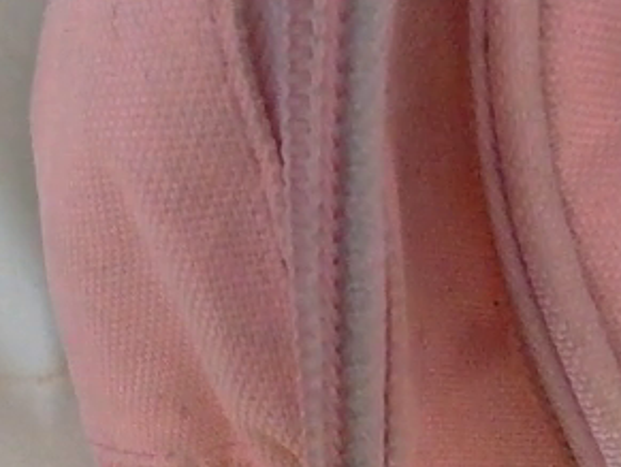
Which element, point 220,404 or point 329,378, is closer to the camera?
point 329,378

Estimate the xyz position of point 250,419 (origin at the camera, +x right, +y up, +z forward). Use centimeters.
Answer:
(-0.7, -2.1, 9.6)

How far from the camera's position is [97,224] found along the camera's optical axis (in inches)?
3.86

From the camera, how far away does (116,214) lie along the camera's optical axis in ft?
0.317

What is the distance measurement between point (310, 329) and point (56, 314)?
4.4 centimetres

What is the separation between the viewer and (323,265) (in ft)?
0.253

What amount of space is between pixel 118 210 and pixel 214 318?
1.7 cm

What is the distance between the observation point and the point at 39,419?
0.119 m

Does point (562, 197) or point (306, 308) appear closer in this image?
point (306, 308)

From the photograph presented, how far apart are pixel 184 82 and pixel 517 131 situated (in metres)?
0.041

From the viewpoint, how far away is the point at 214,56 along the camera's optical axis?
3.48 inches

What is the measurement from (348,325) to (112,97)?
38mm

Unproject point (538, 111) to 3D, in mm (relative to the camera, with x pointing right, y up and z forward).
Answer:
(28, 15, 103)

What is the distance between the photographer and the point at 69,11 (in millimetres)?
96

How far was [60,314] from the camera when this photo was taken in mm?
107

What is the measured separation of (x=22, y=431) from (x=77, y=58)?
2.17 inches

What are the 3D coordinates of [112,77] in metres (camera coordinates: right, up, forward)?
(-0.022, 0.017, 0.093)

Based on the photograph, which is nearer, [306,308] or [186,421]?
[306,308]

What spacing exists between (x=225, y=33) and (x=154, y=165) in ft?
0.053

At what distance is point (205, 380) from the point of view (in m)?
0.101

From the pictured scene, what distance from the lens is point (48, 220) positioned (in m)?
0.102
